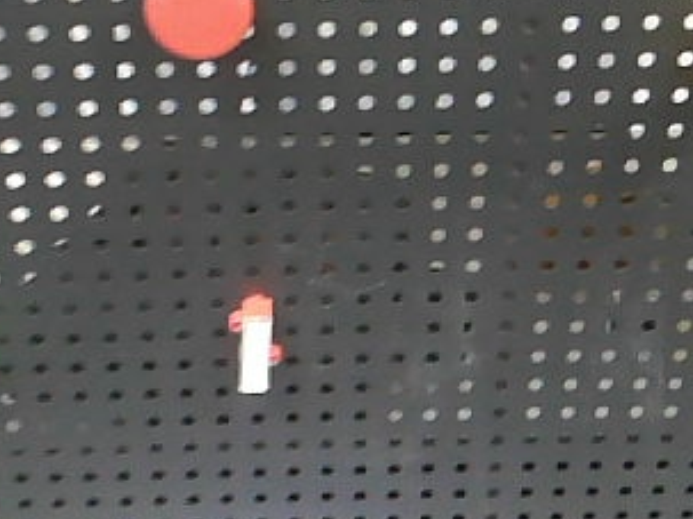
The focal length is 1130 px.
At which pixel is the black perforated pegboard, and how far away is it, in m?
(97, 117), 0.446 m
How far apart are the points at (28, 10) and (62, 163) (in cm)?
6.4
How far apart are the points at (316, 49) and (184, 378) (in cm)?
16.6
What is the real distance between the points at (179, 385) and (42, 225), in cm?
9.8
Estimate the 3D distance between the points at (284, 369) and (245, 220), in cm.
7.5
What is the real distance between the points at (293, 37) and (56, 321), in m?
0.17
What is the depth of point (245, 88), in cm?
44.4
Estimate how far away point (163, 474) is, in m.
0.53
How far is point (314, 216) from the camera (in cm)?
47.2
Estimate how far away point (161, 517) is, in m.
0.54
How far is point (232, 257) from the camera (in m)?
0.48
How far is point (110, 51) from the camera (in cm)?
43.3
